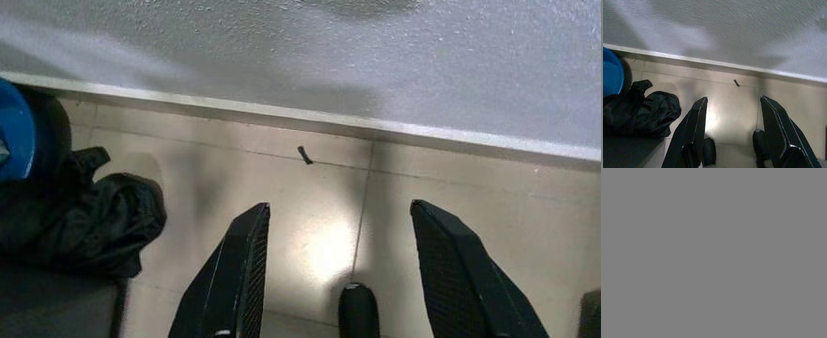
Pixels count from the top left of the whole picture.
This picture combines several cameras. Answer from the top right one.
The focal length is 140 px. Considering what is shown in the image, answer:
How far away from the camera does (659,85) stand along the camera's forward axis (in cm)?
67.3

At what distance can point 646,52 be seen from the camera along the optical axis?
58.0 cm

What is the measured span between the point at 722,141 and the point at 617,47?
600 millimetres

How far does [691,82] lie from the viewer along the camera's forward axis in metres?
0.691

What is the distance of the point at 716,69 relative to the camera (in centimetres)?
68.3

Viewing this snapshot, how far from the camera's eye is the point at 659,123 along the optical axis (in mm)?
598

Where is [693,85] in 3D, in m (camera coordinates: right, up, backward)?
(-0.107, -0.010, -0.690)

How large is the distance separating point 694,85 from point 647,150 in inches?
13.33

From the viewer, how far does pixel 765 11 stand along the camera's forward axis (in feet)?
0.911

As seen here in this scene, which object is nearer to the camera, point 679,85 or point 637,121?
point 637,121

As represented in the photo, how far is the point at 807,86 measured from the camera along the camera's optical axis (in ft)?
2.507

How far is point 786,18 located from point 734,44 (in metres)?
0.171

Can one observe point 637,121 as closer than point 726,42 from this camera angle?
No

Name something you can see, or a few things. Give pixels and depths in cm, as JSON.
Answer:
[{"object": "tiled floor", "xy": [729, 102], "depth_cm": 69.9}, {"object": "dark cloth", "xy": [641, 111], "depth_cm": 58.2}]

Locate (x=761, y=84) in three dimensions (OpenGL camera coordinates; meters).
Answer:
(0.232, -0.006, -0.731)

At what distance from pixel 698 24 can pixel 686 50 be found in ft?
0.605

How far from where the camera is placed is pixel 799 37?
35.6 centimetres

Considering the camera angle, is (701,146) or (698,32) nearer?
(701,146)
